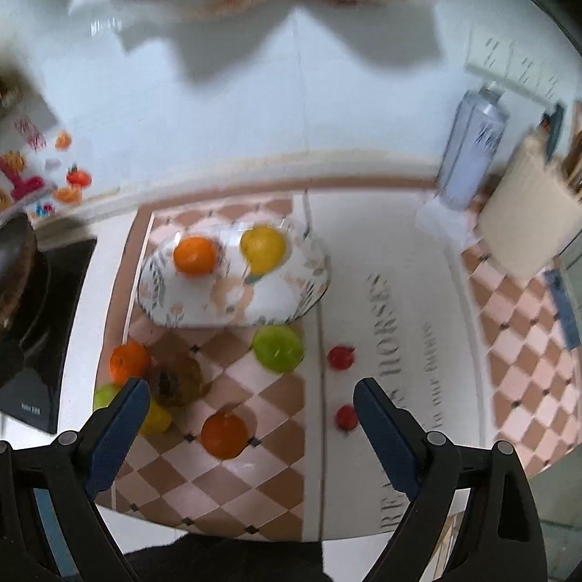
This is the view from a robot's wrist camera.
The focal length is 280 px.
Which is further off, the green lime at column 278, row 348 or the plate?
The plate
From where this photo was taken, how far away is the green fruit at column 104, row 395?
31.4 cm
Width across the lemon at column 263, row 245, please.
5.9 cm
